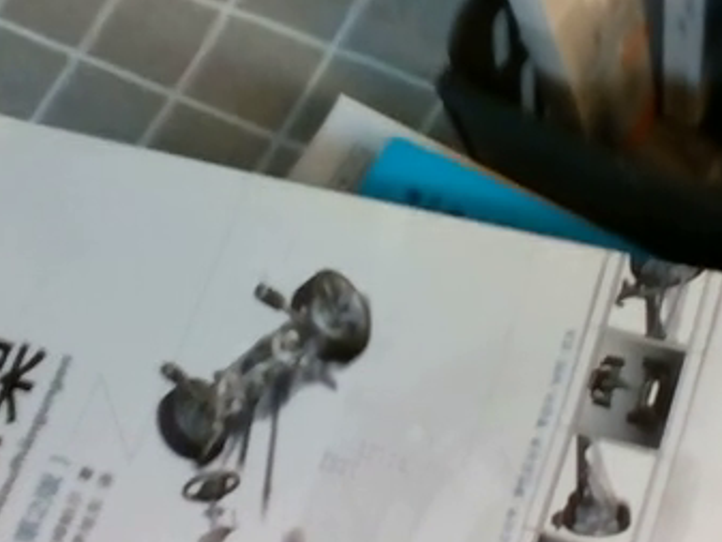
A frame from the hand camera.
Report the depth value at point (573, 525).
11.6 in
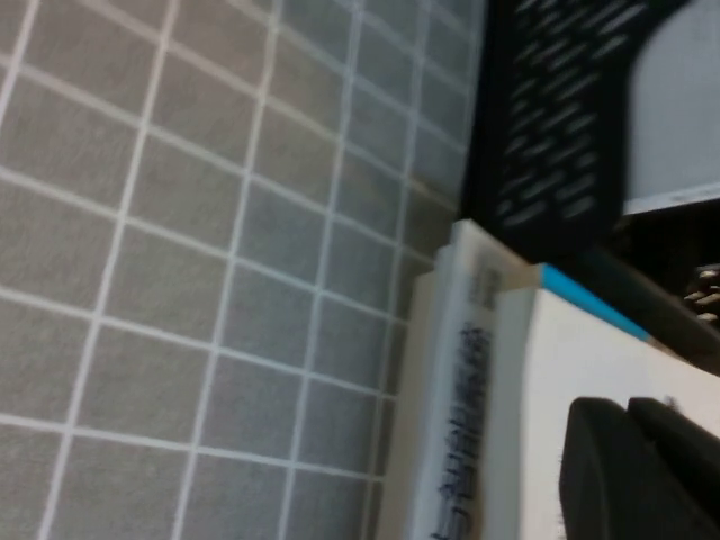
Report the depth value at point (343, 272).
13.6 in
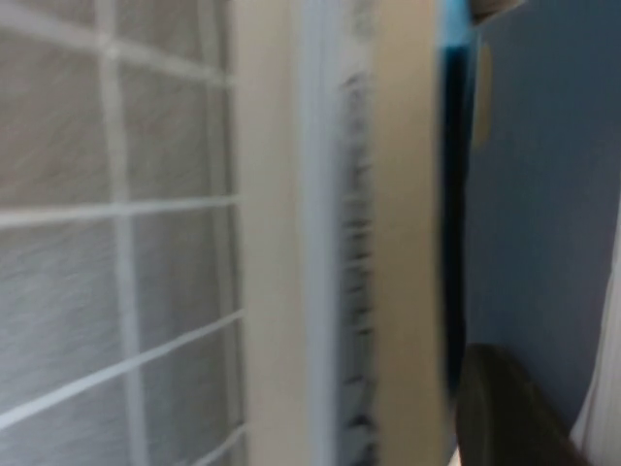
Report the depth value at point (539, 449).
2.9 in
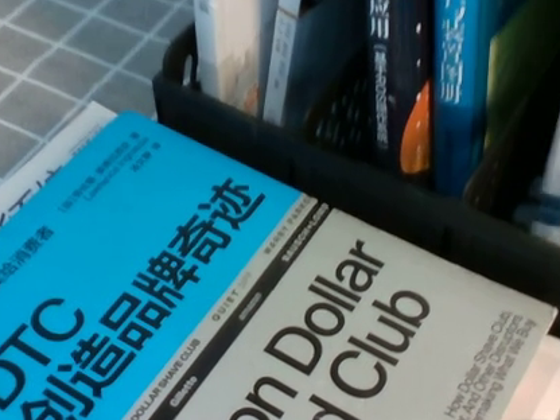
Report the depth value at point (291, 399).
12.9 in
